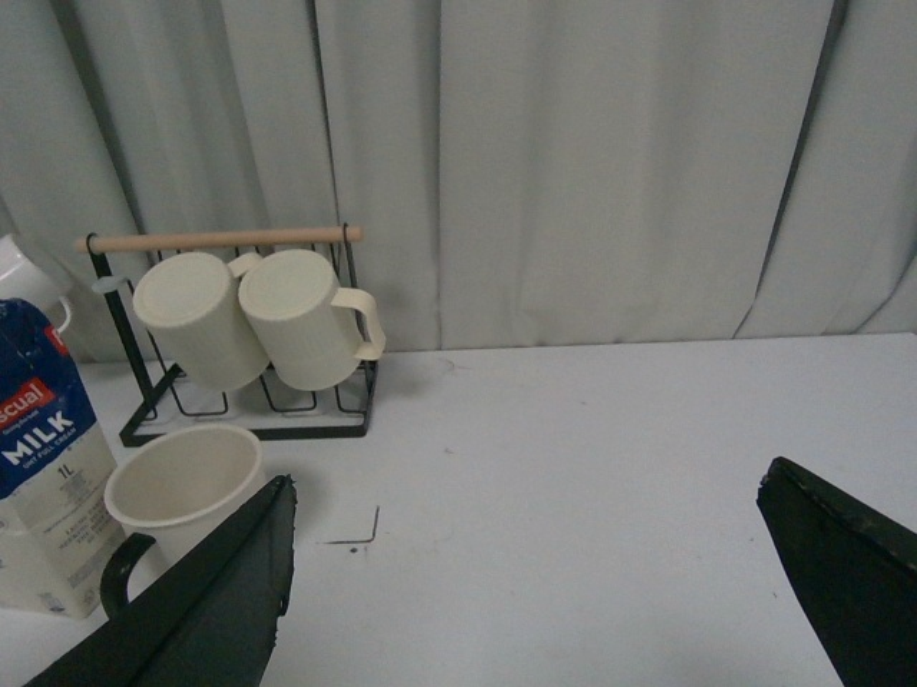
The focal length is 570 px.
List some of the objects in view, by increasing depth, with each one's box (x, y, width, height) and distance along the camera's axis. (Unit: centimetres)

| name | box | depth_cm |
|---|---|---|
| milk carton | [0, 299, 123, 319] | 33.8 |
| white mug | [105, 424, 162, 141] | 40.0 |
| white mug | [133, 252, 136, 139] | 42.6 |
| white mug | [238, 249, 147, 142] | 43.7 |
| white mug | [0, 235, 72, 97] | 48.6 |
| black metal dish rack | [79, 225, 299, 222] | 53.6 |

